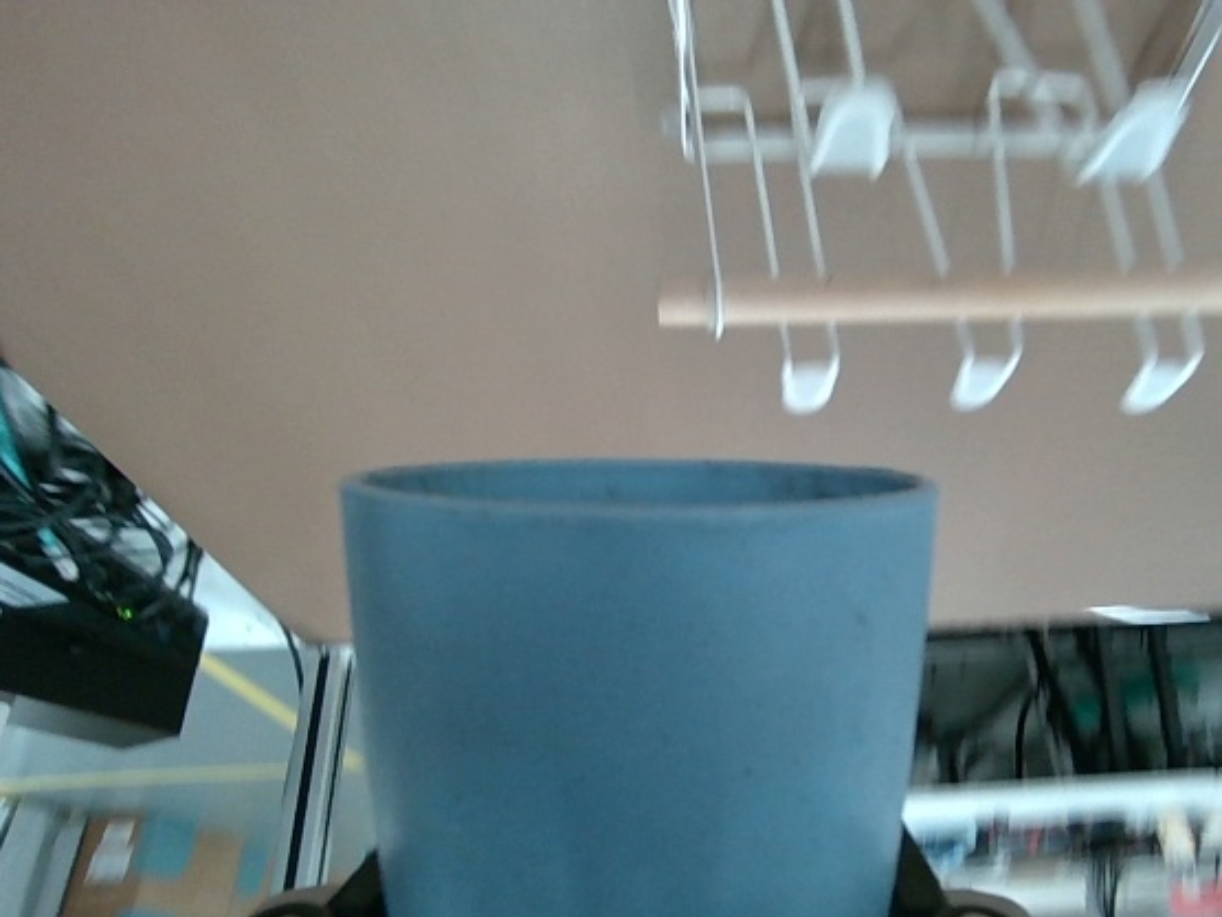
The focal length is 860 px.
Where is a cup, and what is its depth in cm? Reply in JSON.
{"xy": [640, 748], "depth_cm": 9.1}
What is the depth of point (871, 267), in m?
0.479
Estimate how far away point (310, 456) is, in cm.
60.2
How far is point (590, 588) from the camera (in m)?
0.087
